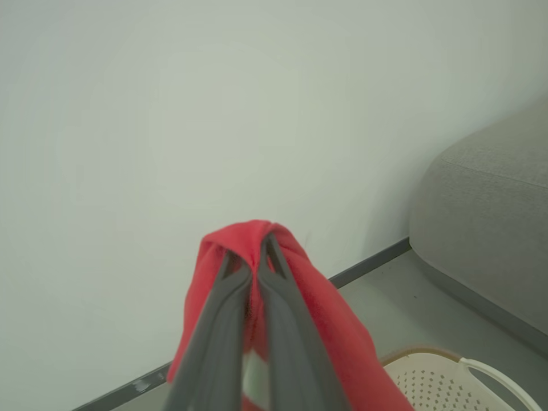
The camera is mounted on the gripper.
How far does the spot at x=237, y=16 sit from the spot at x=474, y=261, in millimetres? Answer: Around 563 mm, point to point.
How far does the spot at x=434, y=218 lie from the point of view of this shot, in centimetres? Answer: That's 55.5 cm.
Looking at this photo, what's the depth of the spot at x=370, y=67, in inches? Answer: 20.6 in from the camera.
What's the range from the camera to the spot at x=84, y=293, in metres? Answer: Somewhere near 0.469 m.
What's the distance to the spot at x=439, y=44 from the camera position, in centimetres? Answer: Its depth is about 56.7 cm.
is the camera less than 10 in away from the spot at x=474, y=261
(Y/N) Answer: N
